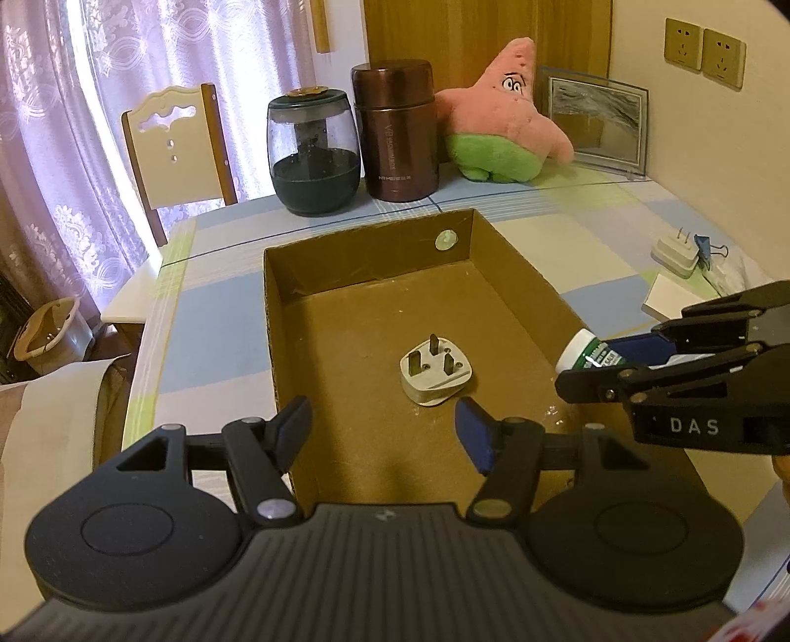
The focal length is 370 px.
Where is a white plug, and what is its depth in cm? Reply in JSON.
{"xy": [434, 371], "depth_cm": 26.2}
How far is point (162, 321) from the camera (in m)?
0.349
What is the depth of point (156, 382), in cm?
29.1
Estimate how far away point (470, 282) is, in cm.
36.0
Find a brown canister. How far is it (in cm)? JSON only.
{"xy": [393, 92], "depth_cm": 39.7}
